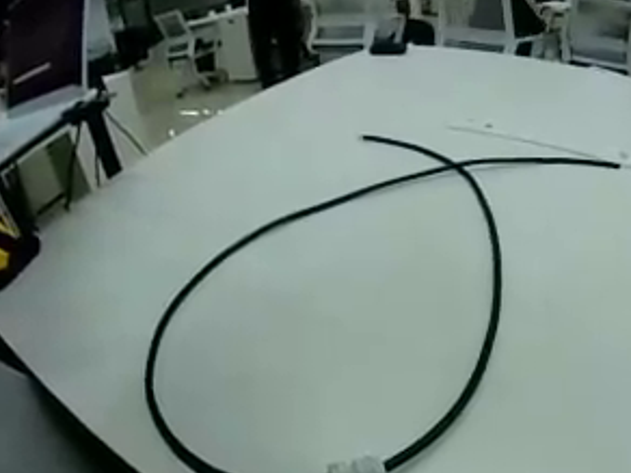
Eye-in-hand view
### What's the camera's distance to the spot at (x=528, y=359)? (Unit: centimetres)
26.8

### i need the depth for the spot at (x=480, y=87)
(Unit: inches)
31.2

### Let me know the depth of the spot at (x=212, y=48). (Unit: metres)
4.783

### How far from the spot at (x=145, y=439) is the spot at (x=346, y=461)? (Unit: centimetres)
14.2

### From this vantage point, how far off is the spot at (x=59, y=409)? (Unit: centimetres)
32.3

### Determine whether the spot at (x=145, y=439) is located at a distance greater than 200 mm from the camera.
Yes

